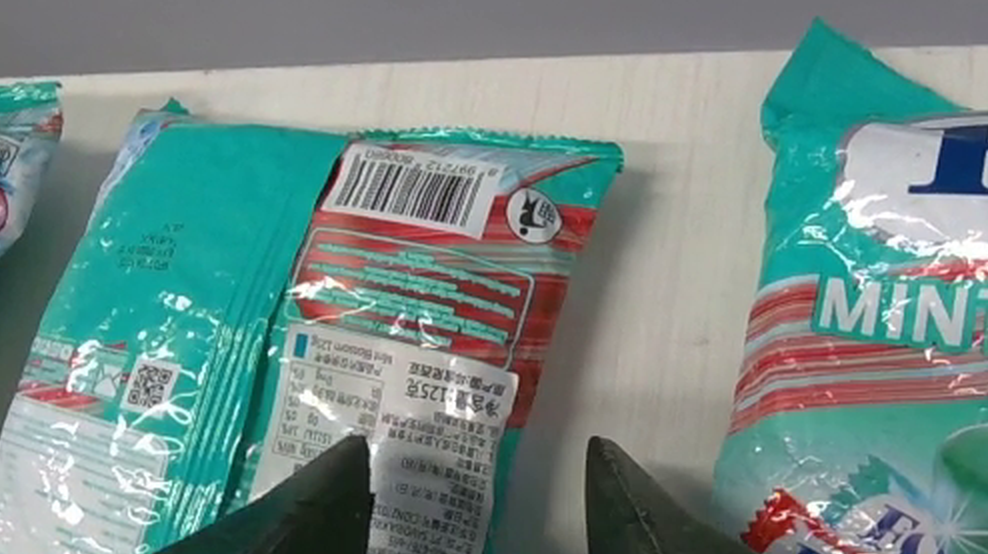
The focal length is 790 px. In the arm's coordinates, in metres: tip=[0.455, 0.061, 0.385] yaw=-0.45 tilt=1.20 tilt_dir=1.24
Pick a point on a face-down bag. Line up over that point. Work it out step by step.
Face-down bag: pixel (209, 325)
Where the gripper would land: (480, 459)
Gap right in the picture ≈ -0.059 m
Gap up in the picture ≈ 0.030 m
Picture right, in the arm's axes = (cos(yaw), sin(yaw)) = (cos(-0.45), sin(-0.45)) = (0.900, -0.435)
Picture up, in the arm's axes = (-sin(yaw), cos(yaw)) = (0.435, 0.900)
Move = gap right × picture right + gap up × picture up = -0.059 × (0.900, -0.435) + 0.030 × (0.435, 0.900) = (-0.040, 0.053) m
New position = tip + move = (0.455, 0.061) + (-0.040, 0.053) = (0.415, 0.114) m
Distance to move = √((-0.040)² + 0.053²) = 0.066 m
Lined up to begin with (within 0.02 m)? 0.066 ≥ 0.02, so no
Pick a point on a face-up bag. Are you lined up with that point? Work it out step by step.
Face-up bag: pixel (951, 343)
Where the gripper would land: (480, 459)
Gap right in the picture ≈ 0.081 m
Gap up in the picture ≈ 0.012 m
Picture right, in the arm's axes = (cos(yaw), sin(yaw)) = (cos(-0.45), sin(-0.45)) = (0.900, -0.435)
Picture up, in the arm's axes = (-sin(yaw), cos(yaw)) = (0.435, 0.900)
Move = gap right × picture right + gap up × picture up = 0.081 × (0.900, -0.435) + 0.012 × (0.435, 0.900) = (0.078, -0.024) m
New position = tip + move = (0.455, 0.061) + (0.078, -0.024) = (0.533, 0.037) m
Distance to move = √(0.078² + (-0.024)²) = 0.082 m
Lined up (within 0.02 m)? 0.082 ≥ 0.02, so no
